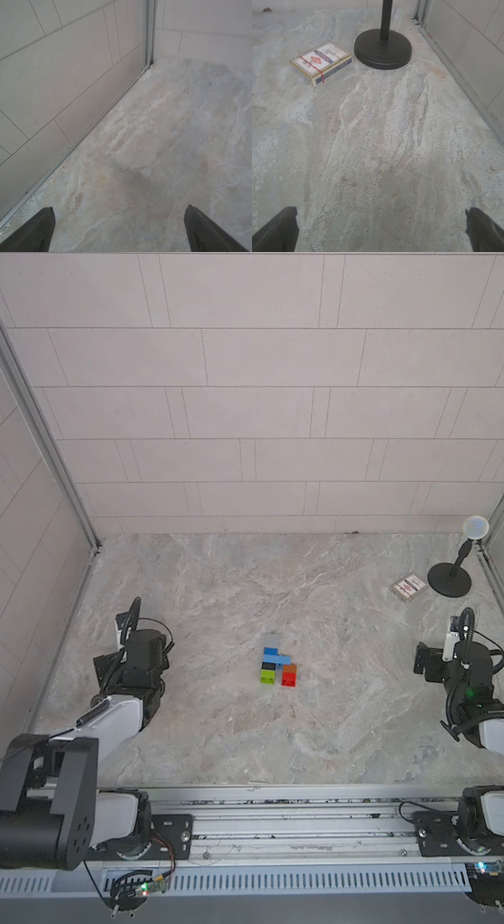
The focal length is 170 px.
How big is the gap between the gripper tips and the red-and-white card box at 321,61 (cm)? about 26.5 centimeters
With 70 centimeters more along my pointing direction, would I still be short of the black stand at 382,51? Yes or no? no
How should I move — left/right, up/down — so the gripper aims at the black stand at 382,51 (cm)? right 0.2 centimeters, then up 3.7 centimeters
